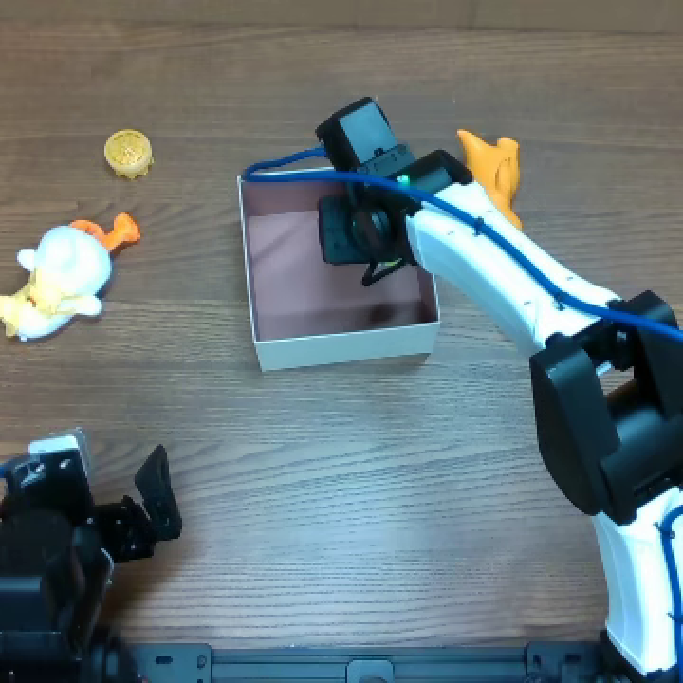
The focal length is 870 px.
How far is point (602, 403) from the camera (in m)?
0.522
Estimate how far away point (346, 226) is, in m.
0.830
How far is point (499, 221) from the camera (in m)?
0.618
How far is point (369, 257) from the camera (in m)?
0.845
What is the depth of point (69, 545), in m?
0.605
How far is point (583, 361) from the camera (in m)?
0.513
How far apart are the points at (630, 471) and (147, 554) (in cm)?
41.5
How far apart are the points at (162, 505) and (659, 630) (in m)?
0.408
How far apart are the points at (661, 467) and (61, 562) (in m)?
0.409
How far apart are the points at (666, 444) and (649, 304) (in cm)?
9.1
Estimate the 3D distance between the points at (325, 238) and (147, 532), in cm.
31.6
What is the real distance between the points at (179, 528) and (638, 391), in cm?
40.8
